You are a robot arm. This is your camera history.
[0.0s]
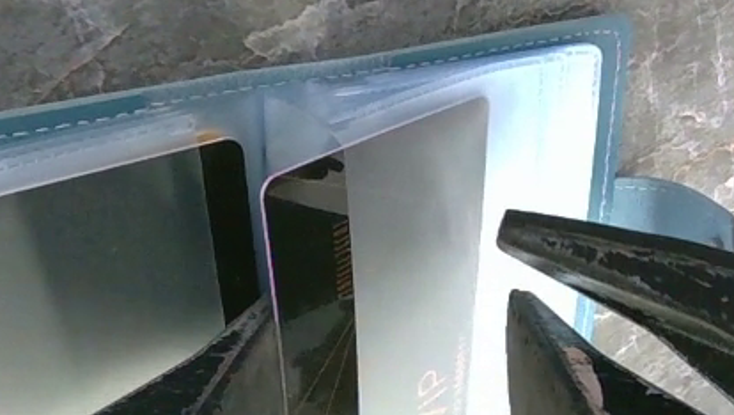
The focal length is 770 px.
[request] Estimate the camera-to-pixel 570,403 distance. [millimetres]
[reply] Approximately 90 millimeters
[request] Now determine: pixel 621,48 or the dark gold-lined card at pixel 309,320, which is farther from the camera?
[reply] Pixel 621,48
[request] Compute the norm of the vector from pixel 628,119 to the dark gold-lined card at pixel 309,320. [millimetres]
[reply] Approximately 92 millimeters
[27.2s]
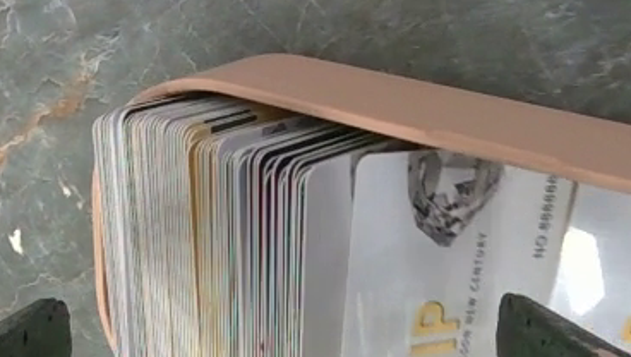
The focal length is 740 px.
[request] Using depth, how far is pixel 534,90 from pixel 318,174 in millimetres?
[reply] Approximately 62 millimeters
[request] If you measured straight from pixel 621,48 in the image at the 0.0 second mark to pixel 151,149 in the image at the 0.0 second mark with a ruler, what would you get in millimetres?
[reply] Approximately 105 millimeters
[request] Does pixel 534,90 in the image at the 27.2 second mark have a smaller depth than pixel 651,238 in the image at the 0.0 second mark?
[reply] Nope
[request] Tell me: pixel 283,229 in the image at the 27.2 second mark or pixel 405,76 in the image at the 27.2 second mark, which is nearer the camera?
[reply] Pixel 283,229 in the image at the 27.2 second mark
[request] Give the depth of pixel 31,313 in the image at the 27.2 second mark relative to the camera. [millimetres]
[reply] Approximately 128 millimeters
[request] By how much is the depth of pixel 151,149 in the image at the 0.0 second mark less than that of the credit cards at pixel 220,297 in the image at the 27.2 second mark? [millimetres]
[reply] 33 millimeters
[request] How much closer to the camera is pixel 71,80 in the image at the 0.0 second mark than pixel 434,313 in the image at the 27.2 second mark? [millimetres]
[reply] 37 millimeters
